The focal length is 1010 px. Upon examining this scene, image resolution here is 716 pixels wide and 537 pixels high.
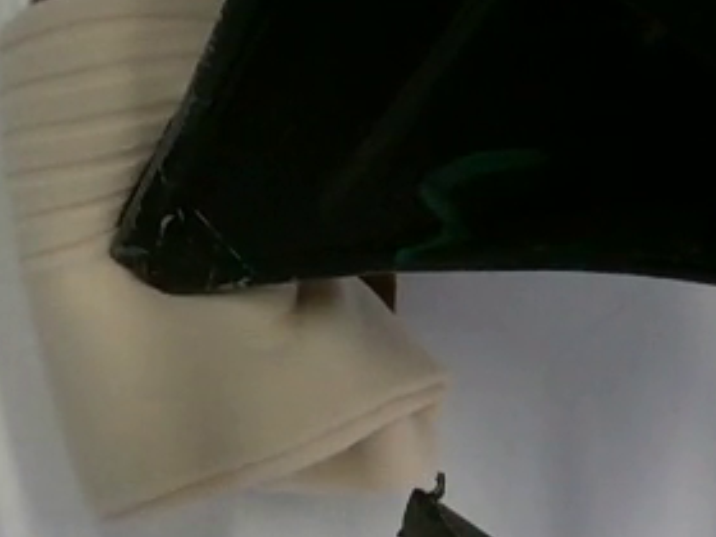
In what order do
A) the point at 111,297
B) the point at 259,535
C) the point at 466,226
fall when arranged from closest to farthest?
the point at 466,226 < the point at 111,297 < the point at 259,535

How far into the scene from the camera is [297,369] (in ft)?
0.53

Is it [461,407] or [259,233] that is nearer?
[259,233]

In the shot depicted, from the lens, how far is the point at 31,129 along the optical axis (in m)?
0.16

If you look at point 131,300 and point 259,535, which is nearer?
point 131,300

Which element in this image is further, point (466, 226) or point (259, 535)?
point (259, 535)

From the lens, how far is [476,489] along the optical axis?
229 mm

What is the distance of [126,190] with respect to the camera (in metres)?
0.16

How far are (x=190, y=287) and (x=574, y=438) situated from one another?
119 mm

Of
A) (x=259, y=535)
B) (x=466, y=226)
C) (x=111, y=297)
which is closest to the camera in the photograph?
(x=466, y=226)

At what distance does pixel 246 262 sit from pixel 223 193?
12mm

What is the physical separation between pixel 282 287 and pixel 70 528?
0.07 m

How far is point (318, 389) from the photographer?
0.16 meters

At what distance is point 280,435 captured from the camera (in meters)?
0.16

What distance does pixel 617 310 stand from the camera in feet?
0.79

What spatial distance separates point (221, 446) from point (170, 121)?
5.1 cm

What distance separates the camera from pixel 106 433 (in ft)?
0.52

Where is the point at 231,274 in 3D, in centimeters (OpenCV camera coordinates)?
(-1.9, 0.1, 15.1)

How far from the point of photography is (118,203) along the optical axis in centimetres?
15.7

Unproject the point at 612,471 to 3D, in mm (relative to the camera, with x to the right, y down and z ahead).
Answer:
(59, 48, 244)

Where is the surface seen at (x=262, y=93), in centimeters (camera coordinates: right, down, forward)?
(-1.3, -2.2, 13.2)

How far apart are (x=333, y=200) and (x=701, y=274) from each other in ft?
0.15
